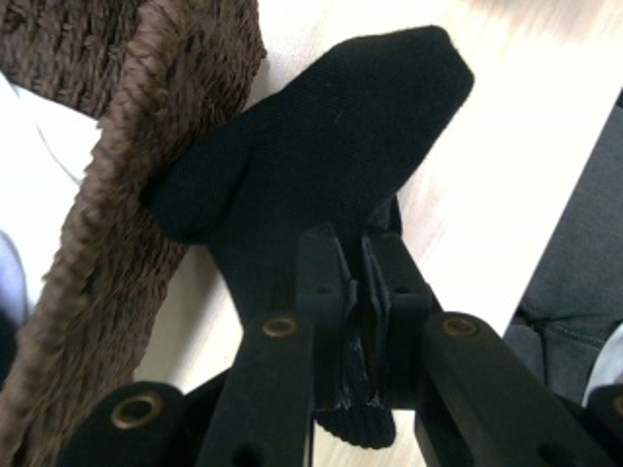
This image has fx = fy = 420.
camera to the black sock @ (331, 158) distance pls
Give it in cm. 14.3 centimetres
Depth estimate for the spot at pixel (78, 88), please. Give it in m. 0.196 metres
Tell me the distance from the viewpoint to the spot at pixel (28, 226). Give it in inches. 7.3 inches
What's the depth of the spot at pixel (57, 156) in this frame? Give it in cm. 18.6 centimetres
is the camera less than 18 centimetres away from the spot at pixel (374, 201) yep
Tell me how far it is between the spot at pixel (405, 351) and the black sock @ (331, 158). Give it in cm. 7.9 centimetres
